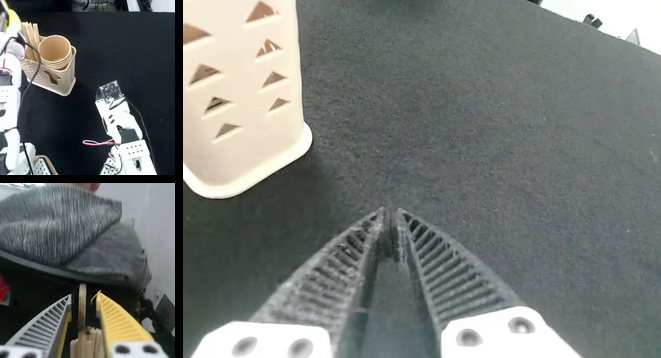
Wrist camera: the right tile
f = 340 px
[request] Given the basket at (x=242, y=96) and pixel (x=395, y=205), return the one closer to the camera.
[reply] the basket at (x=242, y=96)
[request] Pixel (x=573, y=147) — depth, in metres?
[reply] 0.266 m
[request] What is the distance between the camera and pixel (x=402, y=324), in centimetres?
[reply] 16.8 cm
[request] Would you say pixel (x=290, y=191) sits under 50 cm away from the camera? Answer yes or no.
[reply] yes
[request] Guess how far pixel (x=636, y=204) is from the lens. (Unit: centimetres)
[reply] 24.6 cm
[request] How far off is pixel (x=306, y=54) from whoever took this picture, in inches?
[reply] 10.3 in
